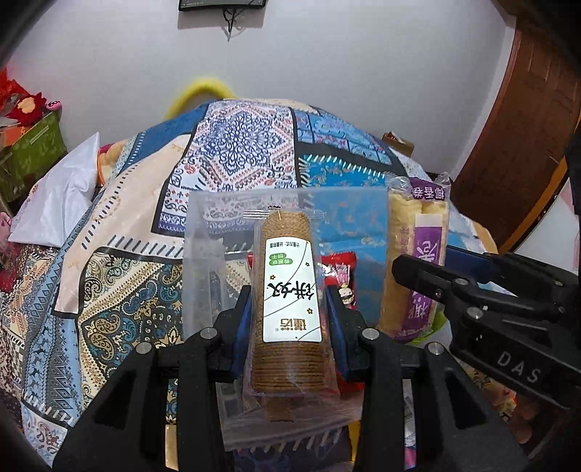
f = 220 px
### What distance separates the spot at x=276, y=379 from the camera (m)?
about 0.076 meters

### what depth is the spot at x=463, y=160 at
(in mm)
about 1537 millimeters

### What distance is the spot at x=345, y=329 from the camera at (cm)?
about 8.1 centimeters

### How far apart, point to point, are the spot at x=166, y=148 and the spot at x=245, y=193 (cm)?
about 22.9 centimeters

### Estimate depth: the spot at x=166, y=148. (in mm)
about 290 millimeters

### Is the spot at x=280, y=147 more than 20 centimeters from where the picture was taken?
yes

